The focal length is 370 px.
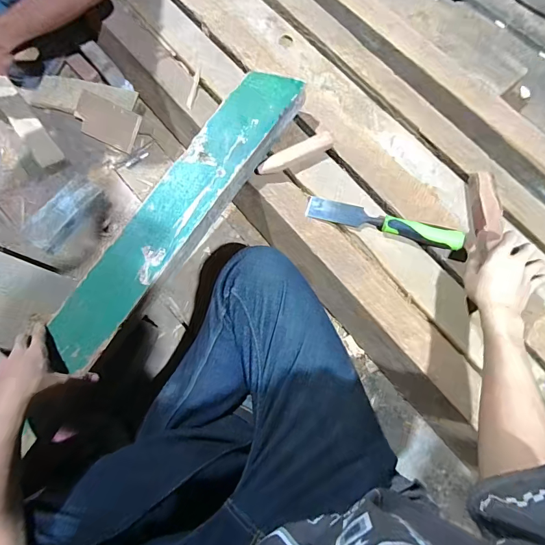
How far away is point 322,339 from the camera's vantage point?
0.528 m

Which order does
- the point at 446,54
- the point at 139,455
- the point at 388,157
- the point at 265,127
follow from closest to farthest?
the point at 139,455 → the point at 265,127 → the point at 388,157 → the point at 446,54

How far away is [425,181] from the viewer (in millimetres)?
674

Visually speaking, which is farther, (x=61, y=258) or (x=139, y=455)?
(x=61, y=258)

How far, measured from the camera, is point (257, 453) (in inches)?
19.55

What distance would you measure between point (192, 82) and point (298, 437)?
67.6cm

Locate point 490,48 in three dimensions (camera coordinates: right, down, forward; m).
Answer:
(0.510, -0.522, 0.864)

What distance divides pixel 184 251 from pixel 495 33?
38.31 inches

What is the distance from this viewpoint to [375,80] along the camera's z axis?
76.1 centimetres

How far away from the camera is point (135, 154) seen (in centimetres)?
82.8

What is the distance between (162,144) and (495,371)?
77.0 centimetres

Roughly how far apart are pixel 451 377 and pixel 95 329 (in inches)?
21.95

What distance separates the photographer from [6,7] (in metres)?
0.704

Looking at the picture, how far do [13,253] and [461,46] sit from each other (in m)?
1.087

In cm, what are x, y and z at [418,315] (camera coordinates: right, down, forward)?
(23.7, 7.0, 59.9)

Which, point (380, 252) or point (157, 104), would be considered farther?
point (157, 104)

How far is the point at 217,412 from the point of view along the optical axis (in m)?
0.554

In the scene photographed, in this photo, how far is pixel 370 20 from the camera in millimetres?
808

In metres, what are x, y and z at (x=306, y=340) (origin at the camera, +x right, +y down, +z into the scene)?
(0.048, 0.095, 0.518)

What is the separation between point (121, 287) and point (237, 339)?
0.656 ft

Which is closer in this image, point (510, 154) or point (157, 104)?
point (510, 154)

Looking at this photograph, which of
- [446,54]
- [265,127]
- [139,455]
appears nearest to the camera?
[139,455]

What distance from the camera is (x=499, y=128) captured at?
73.4 centimetres
